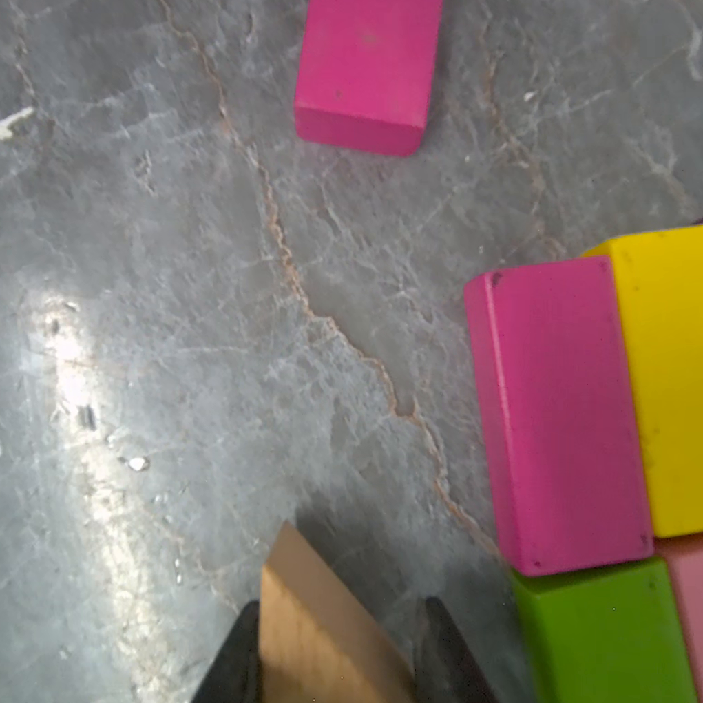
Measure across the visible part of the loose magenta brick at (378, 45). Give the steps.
Real size ≈ 2.8 cm
Opposite edges: (304, 35), (436, 54)
Apparent size = √((436 − 304)² + (54 − 35)²) = 133 px
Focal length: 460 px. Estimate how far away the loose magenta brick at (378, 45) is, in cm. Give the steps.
Distance = focal length × real size / apparent size = 460 × 2.8 / 133 = 9.7 cm
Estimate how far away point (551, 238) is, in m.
0.114
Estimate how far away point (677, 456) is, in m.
0.098
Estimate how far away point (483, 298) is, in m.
0.099
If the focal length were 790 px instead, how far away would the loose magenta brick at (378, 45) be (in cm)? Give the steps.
Distance = focal length × real size / apparent size = 790 × 2.8 / 133 = 16.6 cm
